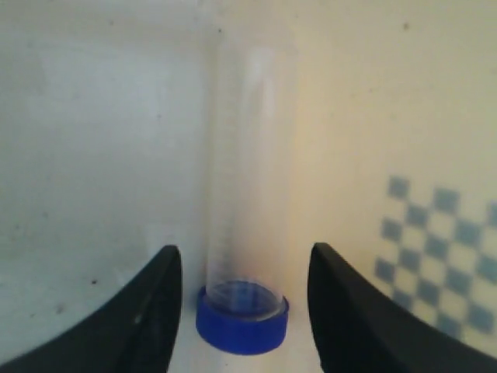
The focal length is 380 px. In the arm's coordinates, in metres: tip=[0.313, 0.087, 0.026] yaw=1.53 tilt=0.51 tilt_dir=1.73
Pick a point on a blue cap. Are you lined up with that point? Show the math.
Blue cap: pixel (235, 334)
Spot straight below the gripper: (202, 232)
Offset right in the picture ≈ 0.000 m
Offset up in the picture ≈ -0.026 m
Picture right, in the arm's axes = (cos(yaw), sin(yaw)) = (cos(1.53), sin(1.53)) = (0.041, 0.999)
Picture up, in the arm's axes = (-sin(yaw), cos(yaw)) = (-0.999, 0.041)
Move = offset right * picture right + offset up * picture up = 0.000 * (0.041, 0.999) + (-0.026) * (-0.999, 0.041) = (0.026, -0.001) m
Goal = tip + move = (0.313, 0.087) + (0.026, -0.001) = (0.339, 0.086) m
Distance to move = sqrt(0.026^2 + (-0.001)^2) = 0.026 m
Lined up (within 0.02 m)? 0.026 >= 0.02, so no
